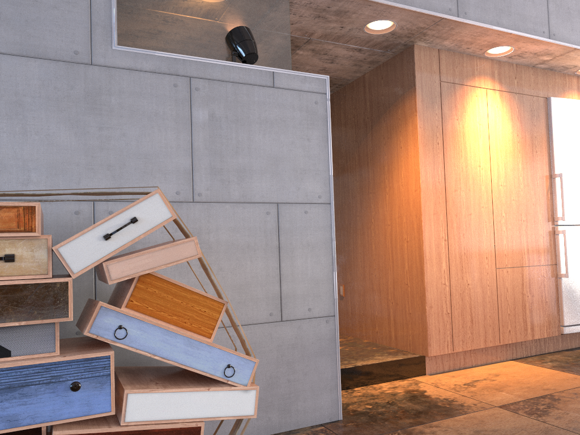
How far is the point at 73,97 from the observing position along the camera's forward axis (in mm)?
2503

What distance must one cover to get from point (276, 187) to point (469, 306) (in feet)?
7.23

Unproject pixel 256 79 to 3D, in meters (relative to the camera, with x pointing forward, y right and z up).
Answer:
(2.95, -0.33, 0.88)

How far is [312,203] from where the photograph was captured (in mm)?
3078

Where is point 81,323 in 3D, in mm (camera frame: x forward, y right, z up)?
(2028, -930, -385)

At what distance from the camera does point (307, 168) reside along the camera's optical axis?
10.1 ft

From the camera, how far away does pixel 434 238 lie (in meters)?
4.12

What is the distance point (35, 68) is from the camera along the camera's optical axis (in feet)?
7.99

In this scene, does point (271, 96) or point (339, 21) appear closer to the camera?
point (271, 96)

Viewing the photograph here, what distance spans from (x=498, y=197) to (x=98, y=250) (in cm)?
364

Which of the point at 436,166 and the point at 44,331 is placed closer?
the point at 44,331

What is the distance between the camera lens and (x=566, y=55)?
4.51 metres

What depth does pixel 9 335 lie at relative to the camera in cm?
173

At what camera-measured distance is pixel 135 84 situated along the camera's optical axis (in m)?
2.64

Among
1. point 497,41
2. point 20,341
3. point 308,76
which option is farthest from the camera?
point 497,41

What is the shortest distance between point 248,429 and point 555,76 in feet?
14.3

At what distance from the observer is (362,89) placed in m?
4.84

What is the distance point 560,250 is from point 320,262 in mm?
2855

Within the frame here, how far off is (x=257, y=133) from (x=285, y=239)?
64 cm

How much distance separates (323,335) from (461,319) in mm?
1655

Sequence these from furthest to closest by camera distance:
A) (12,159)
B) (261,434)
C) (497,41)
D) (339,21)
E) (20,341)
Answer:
(497,41), (339,21), (261,434), (12,159), (20,341)

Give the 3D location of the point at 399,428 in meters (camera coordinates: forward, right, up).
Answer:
(2.89, 0.51, -1.15)

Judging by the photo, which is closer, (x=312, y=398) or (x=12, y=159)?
(x=12, y=159)
